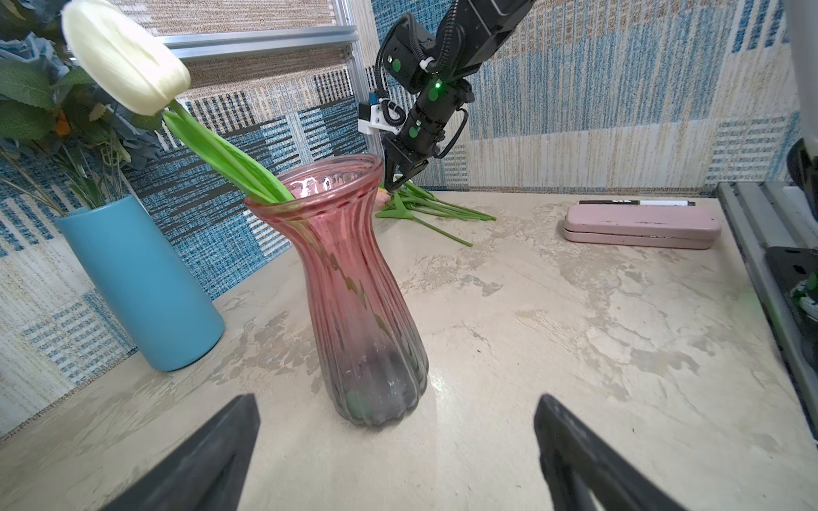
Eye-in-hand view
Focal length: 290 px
How far is the white tulip seen at (132, 64) from the fingertips, broken down into sideways, up-down and forward-back?

11.9 cm left, then 9.9 cm up, then 9.4 cm forward

Tell me the sideways offset of the blue vase seen at (166, 313) relative to the end effector.

28.8 cm left

With 40 cm more along my pointing direction, would I still be short of the blue vase seen at (166, 313)? Write 1 for yes and 0 for no.

0

